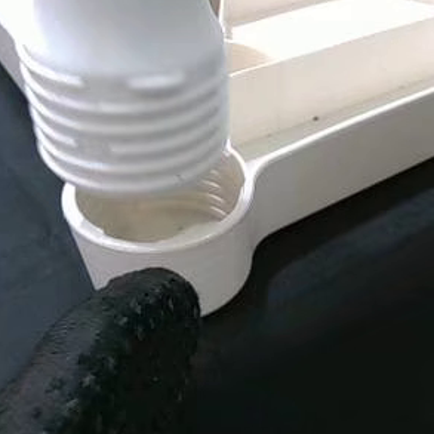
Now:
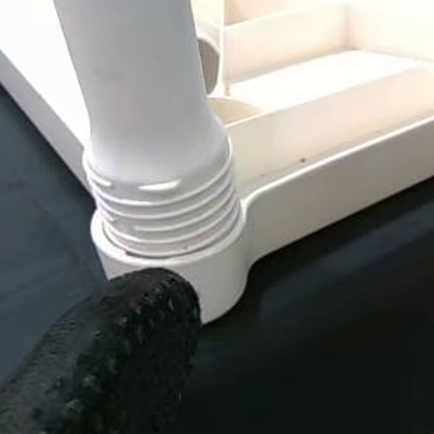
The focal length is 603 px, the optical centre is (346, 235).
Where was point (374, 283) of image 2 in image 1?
[399, 269]
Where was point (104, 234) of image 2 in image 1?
[77, 207]
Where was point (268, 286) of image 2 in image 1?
[276, 271]
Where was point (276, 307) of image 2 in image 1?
[285, 296]
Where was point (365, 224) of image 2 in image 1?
[388, 197]
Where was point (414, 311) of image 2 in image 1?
out of view
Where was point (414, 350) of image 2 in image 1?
out of view
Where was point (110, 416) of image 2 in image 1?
on the gripper
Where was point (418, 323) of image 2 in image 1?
out of view
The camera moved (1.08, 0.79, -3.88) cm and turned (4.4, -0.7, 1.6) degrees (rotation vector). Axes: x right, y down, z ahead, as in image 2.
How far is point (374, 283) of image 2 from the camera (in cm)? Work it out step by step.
In image 1: (399, 269)
Lens distortion: small
Without the rotation = (399, 269) rotated by (-4.4, 0.7, -1.6) degrees = (408, 314)
Shift in x = 408 − 374 = 34 px
Pixels from centre = 408 − 346 = 62 px
Depth = (focal length × move right − pixels from centre × move ahead) ÷ shift = (603 × 1.08 − 62 × (-3.88)) ÷ 34 = (651.24 − (-240.56)) ÷ 34 = 891.8 ÷ 34 = 26.2 cm
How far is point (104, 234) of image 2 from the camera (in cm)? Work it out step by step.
In image 1: (77, 207)
Lens distortion: small
Without the rotation = (77, 207) rotated by (-4.4, 0.7, -1.6) degrees = (86, 261)
Shift in y = 261 − 234 = 27 px
Pixels from centre = 261 − 235 = 26 px
Depth = (focal length × move down − pixels from centre × move ahead) ÷ shift = (603 × 0.79 − 26 × (-3.88)) ÷ 27 = (476.37 − (-100.88)) ÷ 27 = 577.25 ÷ 27 = 21.4 cm
